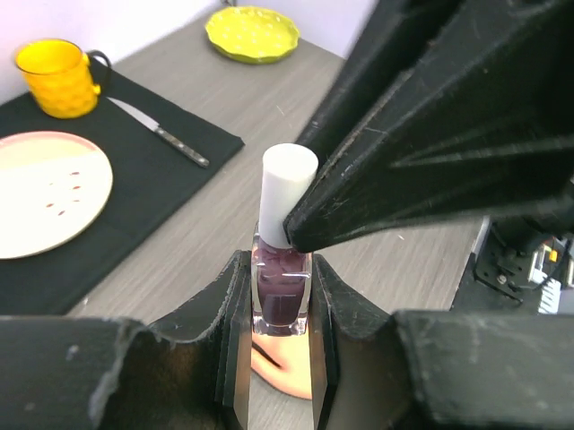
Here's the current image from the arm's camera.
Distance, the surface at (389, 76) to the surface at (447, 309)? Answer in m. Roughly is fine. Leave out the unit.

0.43

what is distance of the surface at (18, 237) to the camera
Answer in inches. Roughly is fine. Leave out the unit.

17

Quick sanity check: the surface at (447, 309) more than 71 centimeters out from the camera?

nope

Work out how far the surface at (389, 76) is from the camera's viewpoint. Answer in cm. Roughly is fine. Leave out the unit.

10

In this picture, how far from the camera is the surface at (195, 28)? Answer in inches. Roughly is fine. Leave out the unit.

30

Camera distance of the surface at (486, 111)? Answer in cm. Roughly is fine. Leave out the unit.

8

